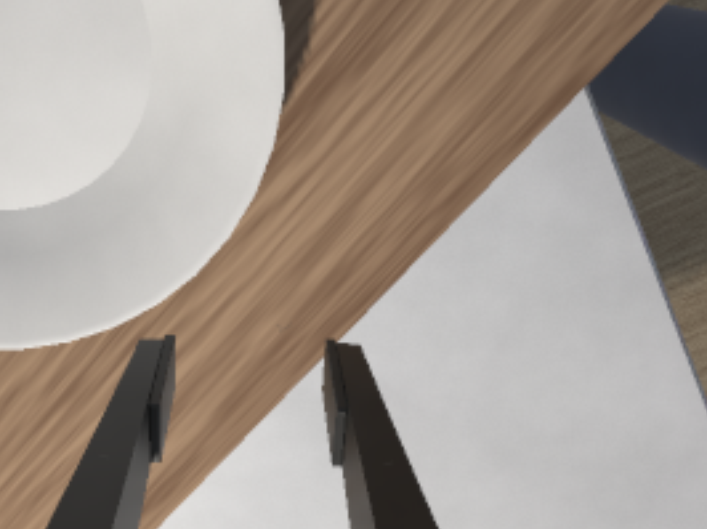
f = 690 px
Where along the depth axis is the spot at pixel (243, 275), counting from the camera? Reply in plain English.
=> The spot at pixel (243, 275) sits about 22.7 cm away.
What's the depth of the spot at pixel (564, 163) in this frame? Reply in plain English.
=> Maybe 22.3 cm.
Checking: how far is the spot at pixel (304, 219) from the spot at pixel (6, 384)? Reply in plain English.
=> roughly 12.1 cm
